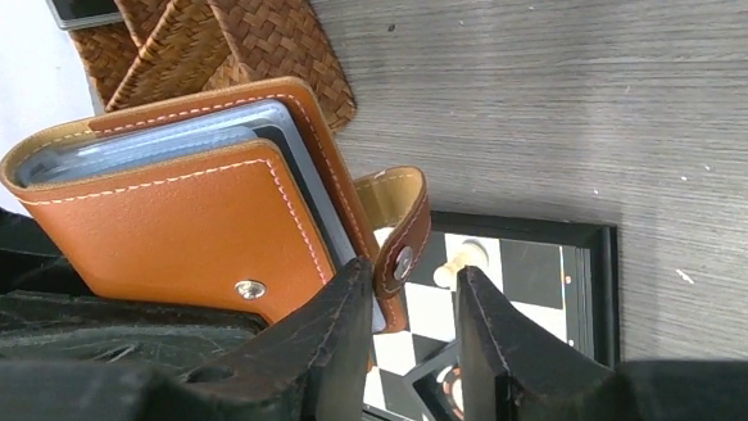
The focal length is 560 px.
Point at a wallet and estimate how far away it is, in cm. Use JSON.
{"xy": [184, 230], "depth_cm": 13.9}
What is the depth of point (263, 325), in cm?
16.9
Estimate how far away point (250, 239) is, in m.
0.143
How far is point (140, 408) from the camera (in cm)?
3.4
